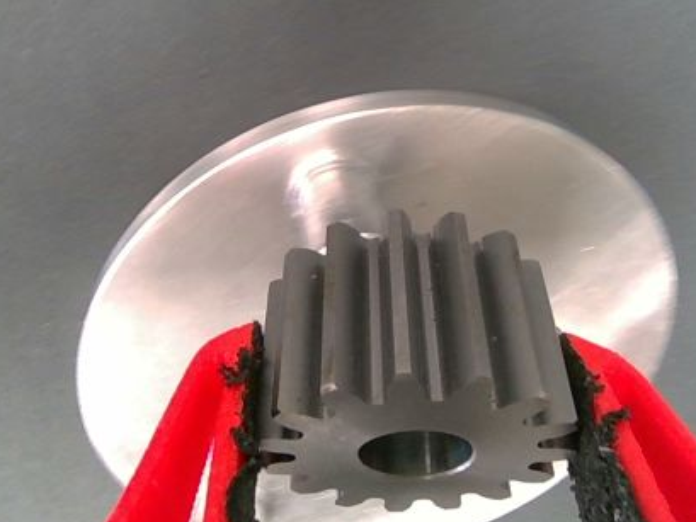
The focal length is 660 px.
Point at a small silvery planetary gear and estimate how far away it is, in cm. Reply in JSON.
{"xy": [416, 383], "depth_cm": 7.6}
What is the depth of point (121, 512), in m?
0.064
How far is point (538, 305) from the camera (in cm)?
8.9
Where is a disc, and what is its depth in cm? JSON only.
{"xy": [189, 271], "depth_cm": 12.7}
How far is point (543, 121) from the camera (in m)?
0.125
